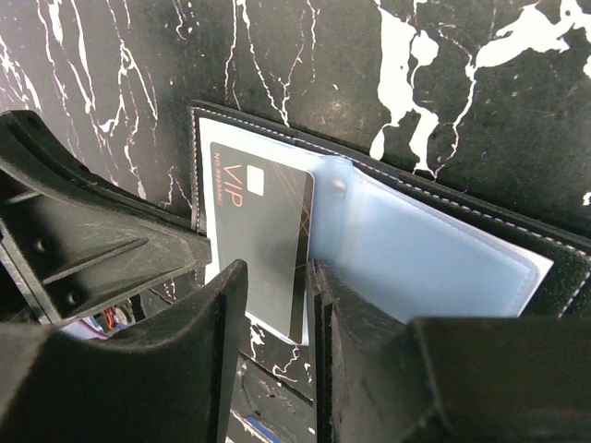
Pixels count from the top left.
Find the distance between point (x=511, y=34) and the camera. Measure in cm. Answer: about 8.8 centimetres
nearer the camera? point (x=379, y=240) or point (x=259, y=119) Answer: point (x=379, y=240)
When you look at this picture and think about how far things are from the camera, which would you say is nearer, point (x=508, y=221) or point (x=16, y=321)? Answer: point (x=508, y=221)
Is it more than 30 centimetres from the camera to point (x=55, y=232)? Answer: no
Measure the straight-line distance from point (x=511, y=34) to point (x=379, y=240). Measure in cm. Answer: about 6.8 centimetres
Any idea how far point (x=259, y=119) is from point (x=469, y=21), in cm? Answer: about 8.1 centimetres
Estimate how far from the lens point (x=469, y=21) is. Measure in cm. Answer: about 9.2 centimetres
